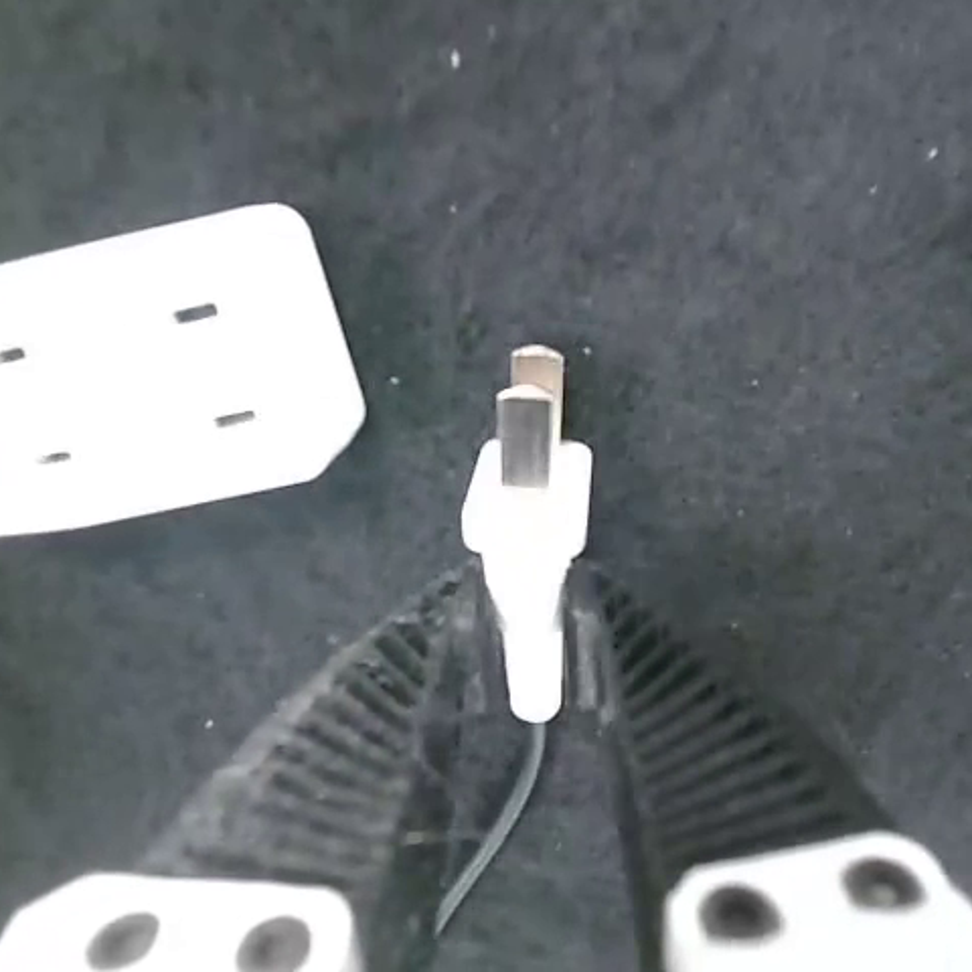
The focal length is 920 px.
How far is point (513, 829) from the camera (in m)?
0.144
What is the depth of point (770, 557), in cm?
13.0
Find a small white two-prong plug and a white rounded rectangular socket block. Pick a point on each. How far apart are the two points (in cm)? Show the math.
Small white two-prong plug: pixel (529, 533), depth: about 11.5 cm
White rounded rectangular socket block: pixel (138, 369), depth: about 9.8 cm
Gap across the image: about 4.5 cm
Depth gap = 11.5 - 9.8 = 1.7 cm
Distance = sqrt(gap across the image^2 + depth gap^2) = sqrt(4.5^2 + 1.7^2) = 4.8 cm
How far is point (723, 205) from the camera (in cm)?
11.4
